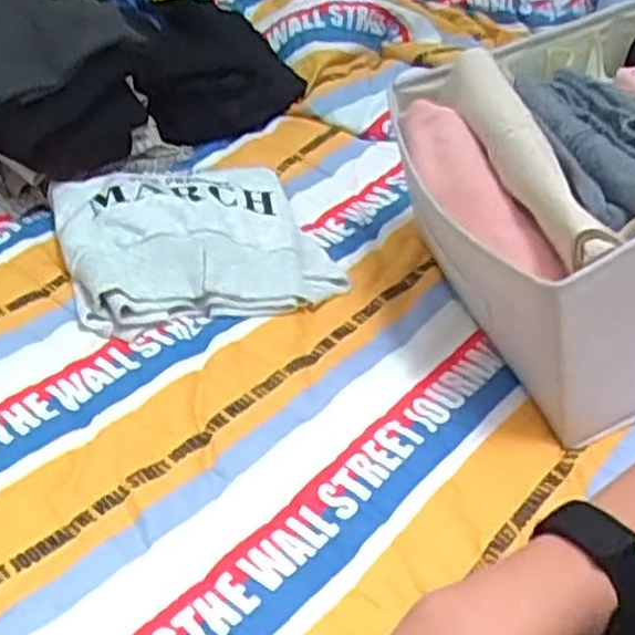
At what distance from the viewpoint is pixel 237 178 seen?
3.227 ft

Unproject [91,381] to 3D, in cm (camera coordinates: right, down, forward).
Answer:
(-20.7, 5.8, 76.0)

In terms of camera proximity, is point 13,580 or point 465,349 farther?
point 465,349

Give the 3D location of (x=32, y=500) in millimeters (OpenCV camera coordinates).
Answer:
(-222, 142, 645)

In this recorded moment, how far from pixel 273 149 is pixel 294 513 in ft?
1.955

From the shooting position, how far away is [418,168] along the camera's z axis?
0.750m

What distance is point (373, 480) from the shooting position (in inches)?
27.23

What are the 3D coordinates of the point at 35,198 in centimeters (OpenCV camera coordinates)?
(-32.4, -13.7, 96.1)

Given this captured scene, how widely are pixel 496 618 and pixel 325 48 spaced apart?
0.954 meters

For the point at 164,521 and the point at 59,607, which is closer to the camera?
the point at 59,607

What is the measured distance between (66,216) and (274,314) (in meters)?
0.255

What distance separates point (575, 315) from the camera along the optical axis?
0.626 meters

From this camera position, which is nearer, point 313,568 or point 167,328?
point 313,568

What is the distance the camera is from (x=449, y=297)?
0.910m

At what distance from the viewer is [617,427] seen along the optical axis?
0.752 m

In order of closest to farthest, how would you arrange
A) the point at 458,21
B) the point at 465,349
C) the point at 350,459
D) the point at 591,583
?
the point at 591,583 → the point at 350,459 → the point at 465,349 → the point at 458,21

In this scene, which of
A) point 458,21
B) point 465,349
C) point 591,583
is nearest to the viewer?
point 591,583

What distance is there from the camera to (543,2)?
137.5 centimetres

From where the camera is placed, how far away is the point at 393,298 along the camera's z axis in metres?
0.902

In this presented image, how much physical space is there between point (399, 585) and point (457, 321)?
0.333 metres

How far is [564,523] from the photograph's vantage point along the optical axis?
38.6cm

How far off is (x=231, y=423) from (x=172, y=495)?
0.103 metres

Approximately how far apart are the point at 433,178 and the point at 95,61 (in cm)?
44.8
